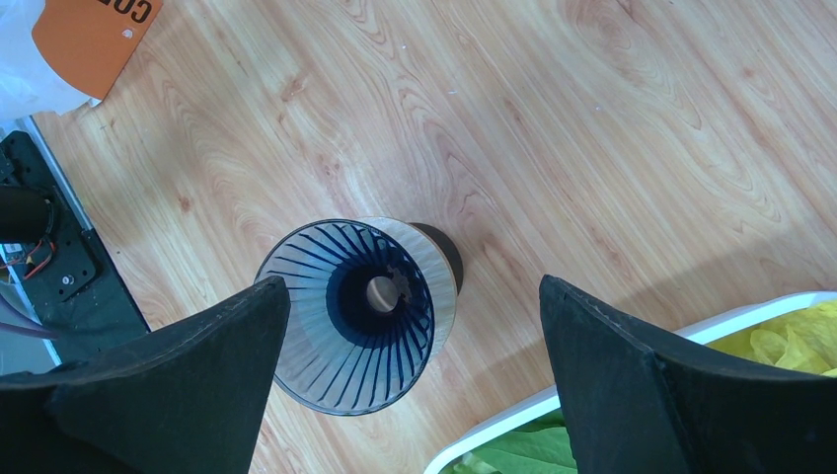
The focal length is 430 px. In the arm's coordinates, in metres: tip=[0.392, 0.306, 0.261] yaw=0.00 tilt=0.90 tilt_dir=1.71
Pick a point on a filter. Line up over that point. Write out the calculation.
Filter: at (370, 274)
Where the gripper would land: (421, 274)
Error right in the picture ≈ -0.044 m
Error up in the picture ≈ -0.005 m
Picture right, in the arm's axes = (cos(yaw), sin(yaw)) = (cos(0.00), sin(0.00)) = (1.000, 0.000)
Picture up, in the arm's axes = (-sin(yaw), cos(yaw)) = (0.000, 1.000)
Move = error right * picture right + error up * picture up = -0.044 * (1.000, 0.000) + (-0.005) * (0.000, 1.000) = (-0.044, -0.005) m
New position = tip + move = (0.392, 0.306) + (-0.044, -0.005) = (0.348, 0.301) m
Distance to move = sqrt((-0.044)^2 + (-0.005)^2) = 0.044 m
Lined up already (within 0.02 m)? 0.044 >= 0.02, so no
